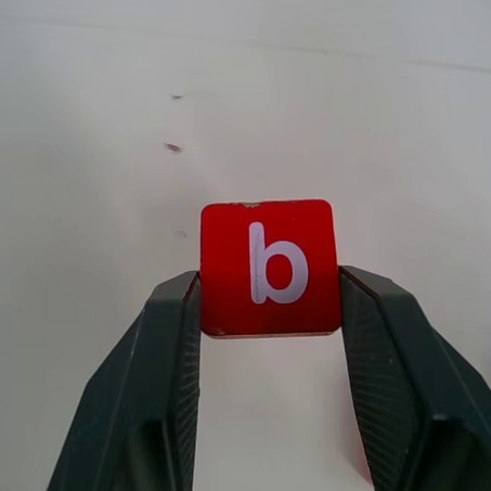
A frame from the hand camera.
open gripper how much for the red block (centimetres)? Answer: 3.1 centimeters
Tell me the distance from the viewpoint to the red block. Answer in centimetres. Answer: 9.8 centimeters
